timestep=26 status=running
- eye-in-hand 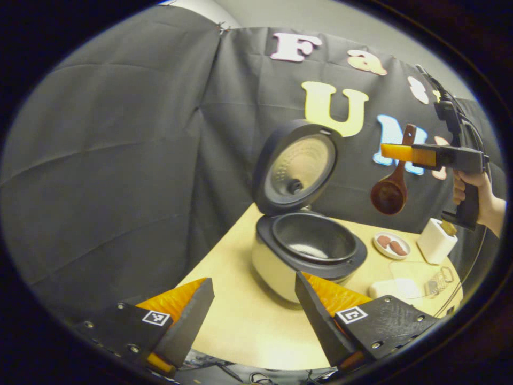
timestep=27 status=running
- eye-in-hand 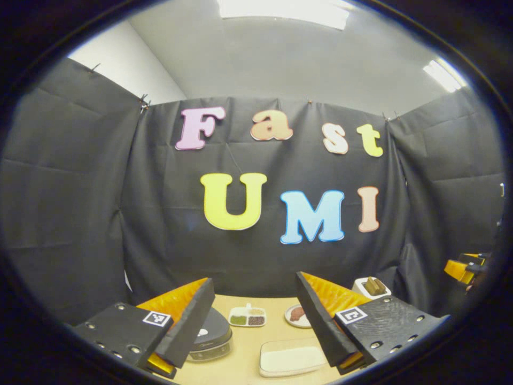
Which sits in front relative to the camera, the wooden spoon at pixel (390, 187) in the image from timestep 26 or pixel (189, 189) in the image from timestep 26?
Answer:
wooden spoon at pixel (390, 187) in the image from timestep 26
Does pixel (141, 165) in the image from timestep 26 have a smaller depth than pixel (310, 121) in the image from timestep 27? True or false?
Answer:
true
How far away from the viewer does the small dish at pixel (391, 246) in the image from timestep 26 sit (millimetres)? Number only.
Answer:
544
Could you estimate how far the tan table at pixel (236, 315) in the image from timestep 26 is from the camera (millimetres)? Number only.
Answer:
274
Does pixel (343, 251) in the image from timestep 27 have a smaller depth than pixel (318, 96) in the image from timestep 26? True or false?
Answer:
false
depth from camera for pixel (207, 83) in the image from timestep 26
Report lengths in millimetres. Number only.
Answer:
757
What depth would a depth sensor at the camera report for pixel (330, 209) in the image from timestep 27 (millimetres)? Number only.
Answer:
901
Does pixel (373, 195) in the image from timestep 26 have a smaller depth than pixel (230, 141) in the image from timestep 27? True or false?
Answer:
true
